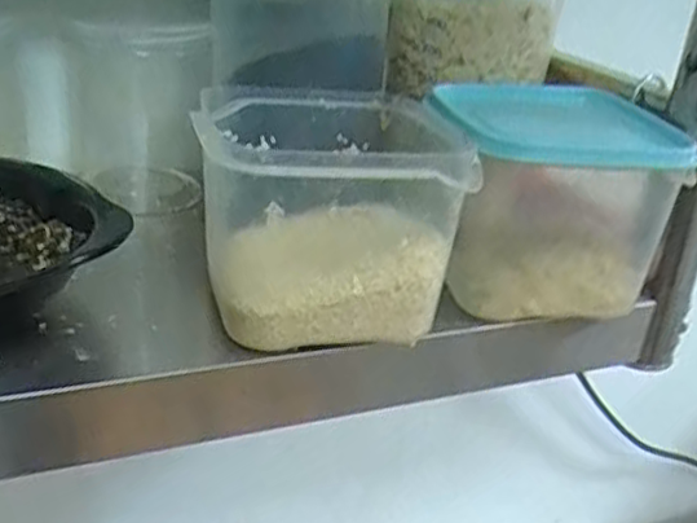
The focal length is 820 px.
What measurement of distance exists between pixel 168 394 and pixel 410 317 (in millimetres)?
105

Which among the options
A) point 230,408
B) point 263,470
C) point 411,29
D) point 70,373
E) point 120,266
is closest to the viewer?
point 70,373

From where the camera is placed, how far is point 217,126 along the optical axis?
1.274 feet

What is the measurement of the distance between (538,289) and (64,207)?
0.734 ft

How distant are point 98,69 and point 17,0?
2.65 inches

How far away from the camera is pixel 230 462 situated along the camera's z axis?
2.100 ft

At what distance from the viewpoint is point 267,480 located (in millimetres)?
678

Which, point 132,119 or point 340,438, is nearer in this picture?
point 132,119

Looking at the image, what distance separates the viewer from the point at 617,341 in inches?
17.05

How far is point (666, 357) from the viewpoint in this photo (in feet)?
1.48

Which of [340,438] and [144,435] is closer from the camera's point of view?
[144,435]

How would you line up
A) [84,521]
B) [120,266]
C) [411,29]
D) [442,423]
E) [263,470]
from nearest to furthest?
[120,266] < [411,29] < [84,521] < [263,470] < [442,423]

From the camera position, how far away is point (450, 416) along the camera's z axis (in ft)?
2.50

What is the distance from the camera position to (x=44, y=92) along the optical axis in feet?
1.44

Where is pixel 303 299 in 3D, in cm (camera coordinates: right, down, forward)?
(-1.8, 1.6, 33.4)

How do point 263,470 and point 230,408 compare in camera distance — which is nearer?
point 230,408

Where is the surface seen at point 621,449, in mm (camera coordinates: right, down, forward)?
(292, 201, 878)

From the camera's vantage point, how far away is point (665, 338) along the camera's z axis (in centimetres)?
44.6

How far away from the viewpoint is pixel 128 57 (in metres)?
0.45

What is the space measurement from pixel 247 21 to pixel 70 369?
0.801 ft

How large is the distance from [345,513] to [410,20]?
18.17 inches

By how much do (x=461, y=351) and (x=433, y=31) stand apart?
0.18 m

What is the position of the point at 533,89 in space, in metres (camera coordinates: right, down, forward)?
(0.104, -0.096, 0.461)
